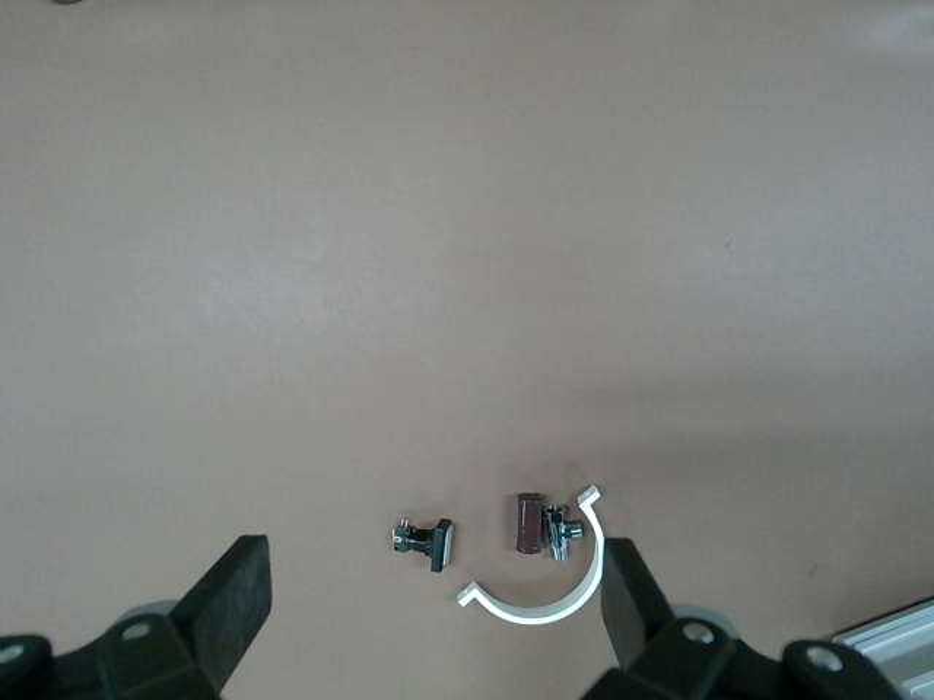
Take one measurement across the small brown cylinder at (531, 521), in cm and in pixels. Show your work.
Actual span ≈ 6.5 cm
Edges: (530, 553), (532, 493)
Span in pixels = √((532 − 530)² + (553 − 493)²) = 60 px
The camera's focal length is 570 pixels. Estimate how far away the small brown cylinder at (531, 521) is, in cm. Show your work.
Distance from the camera = focal length × actual span / span in pixels = 570 × 6.5 / 60 = 61.8 cm
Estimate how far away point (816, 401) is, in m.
0.628
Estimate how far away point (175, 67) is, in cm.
61.8
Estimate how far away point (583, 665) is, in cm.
64.8
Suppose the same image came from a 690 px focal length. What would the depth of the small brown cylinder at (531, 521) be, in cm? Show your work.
Distance from the camera = focal length × actual span / span in pixels = 690 × 6.5 / 60 = 74.8 cm
